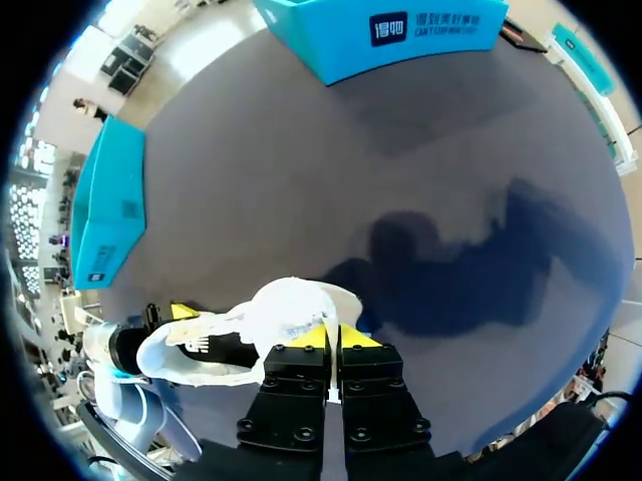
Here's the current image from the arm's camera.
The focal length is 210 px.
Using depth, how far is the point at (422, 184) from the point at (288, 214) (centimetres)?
15.3cm.

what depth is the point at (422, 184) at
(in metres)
0.207m.

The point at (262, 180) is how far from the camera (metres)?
0.241m.

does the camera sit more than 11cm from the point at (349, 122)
Yes.

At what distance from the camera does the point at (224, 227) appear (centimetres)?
25.0cm.

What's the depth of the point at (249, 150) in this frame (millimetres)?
247mm.

